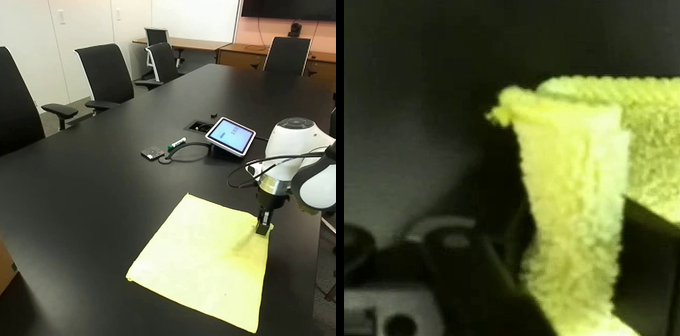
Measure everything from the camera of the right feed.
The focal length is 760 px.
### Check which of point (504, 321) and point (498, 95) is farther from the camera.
Point (498, 95).

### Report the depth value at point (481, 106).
~17.0 cm.

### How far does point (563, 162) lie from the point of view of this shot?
~14.9 cm.

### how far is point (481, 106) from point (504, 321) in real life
~7.7 cm.

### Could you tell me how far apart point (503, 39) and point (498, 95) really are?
~1.3 cm.

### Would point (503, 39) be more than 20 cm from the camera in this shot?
Nope.

